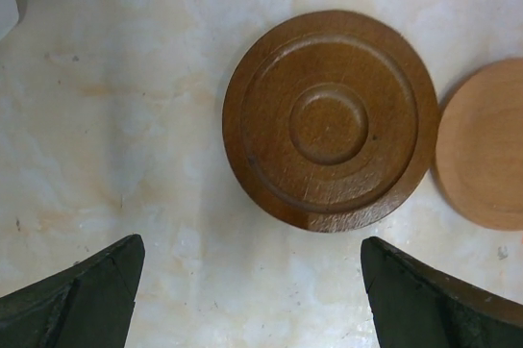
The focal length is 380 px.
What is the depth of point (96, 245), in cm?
20.0
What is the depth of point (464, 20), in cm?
19.3
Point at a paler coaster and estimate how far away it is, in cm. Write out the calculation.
Location: (500, 142)
Edge pixels: (493, 63), (493, 229)
Size in the image = 229 - 63 = 166 px
True size ≈ 8.6 cm
Distance = focal length * true size / size in the image = 380 * 8.6 / 166 = 19.7 cm
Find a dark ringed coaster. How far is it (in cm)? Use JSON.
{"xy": [331, 122], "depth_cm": 19.3}
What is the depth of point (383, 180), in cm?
19.2
